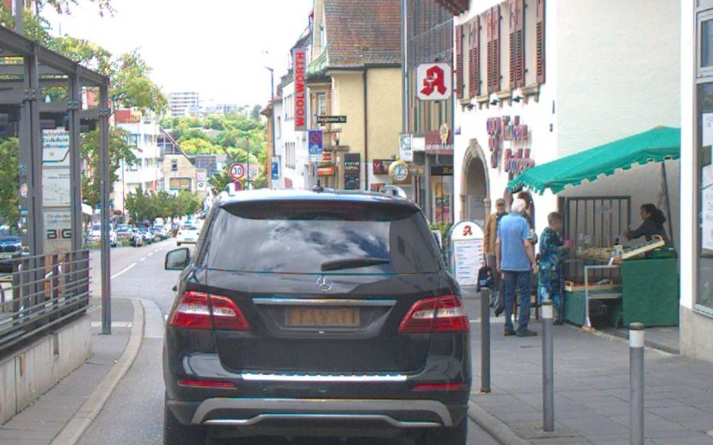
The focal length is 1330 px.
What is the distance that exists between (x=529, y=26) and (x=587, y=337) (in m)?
6.91

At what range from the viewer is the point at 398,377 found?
303 inches

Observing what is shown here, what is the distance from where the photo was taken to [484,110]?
87.2ft

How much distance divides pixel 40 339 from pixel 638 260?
30.6 ft

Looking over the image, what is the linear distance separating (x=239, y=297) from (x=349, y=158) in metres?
48.3

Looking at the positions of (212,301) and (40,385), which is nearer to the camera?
(212,301)

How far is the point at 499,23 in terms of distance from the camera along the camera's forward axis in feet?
81.5

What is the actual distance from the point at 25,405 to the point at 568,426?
166 inches

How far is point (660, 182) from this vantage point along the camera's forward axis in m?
20.8

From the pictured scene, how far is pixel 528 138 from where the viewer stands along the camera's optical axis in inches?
881

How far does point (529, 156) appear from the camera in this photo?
22.2 meters

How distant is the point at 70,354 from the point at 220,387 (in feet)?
19.7

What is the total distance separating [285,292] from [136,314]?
15045 millimetres

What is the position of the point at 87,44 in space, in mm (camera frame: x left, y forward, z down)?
(4807, 23523, -3030)

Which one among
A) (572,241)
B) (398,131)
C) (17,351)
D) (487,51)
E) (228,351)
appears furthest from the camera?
(398,131)

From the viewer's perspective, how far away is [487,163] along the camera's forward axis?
26225 mm

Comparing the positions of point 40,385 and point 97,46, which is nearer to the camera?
point 40,385

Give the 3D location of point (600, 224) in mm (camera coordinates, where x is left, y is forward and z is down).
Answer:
(-3719, 20794, 27)

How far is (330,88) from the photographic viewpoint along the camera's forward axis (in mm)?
59203

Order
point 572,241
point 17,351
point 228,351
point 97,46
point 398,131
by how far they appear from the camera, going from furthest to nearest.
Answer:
point 398,131 → point 97,46 → point 572,241 → point 17,351 → point 228,351

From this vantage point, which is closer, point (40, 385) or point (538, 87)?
point (40, 385)

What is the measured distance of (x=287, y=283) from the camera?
7.71m

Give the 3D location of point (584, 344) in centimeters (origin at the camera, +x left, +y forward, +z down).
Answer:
(-276, 1650, 142)
